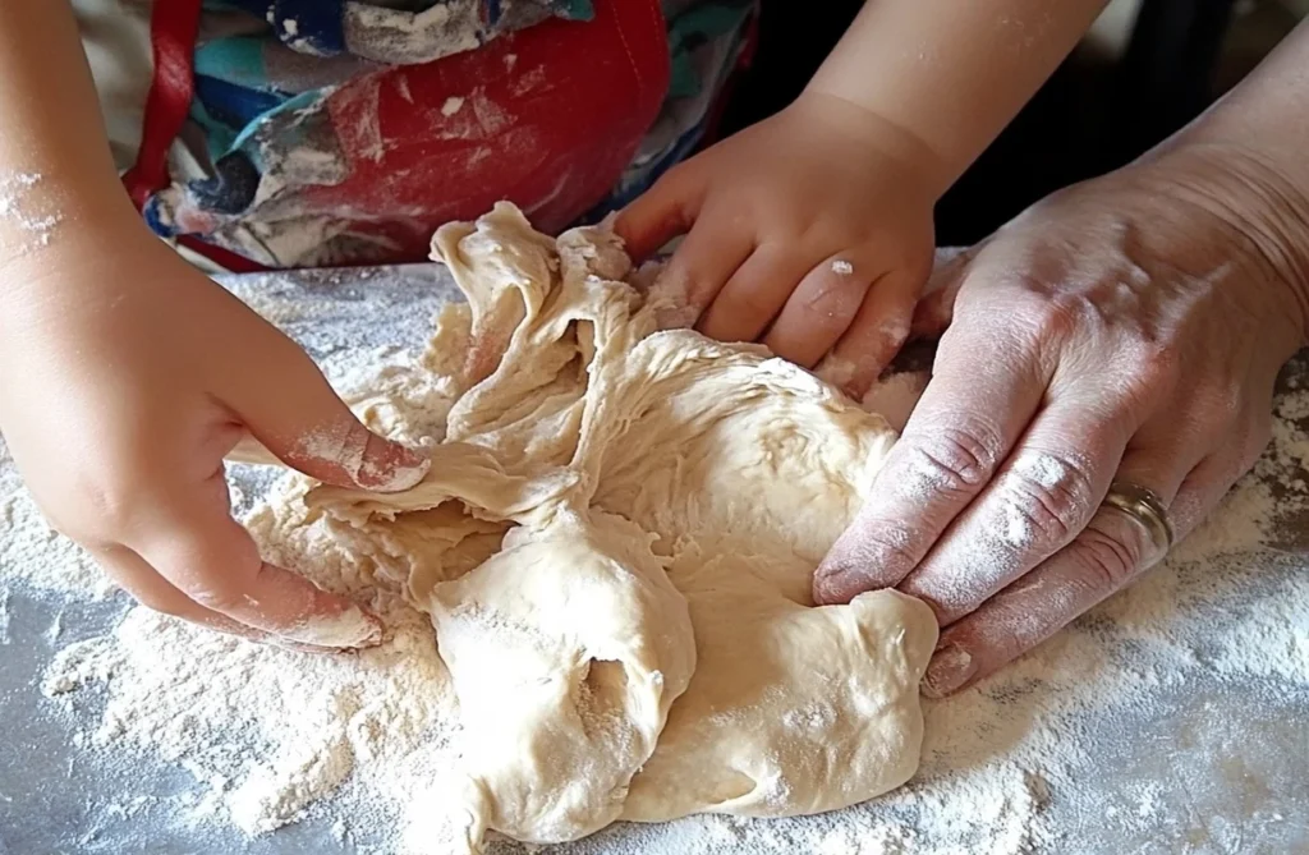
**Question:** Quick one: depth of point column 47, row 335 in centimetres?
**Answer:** 39

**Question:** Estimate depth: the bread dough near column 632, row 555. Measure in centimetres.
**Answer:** 44

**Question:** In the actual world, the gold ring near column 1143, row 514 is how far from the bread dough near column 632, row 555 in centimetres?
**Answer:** 13

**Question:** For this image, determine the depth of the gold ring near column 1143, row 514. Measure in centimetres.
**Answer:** 45

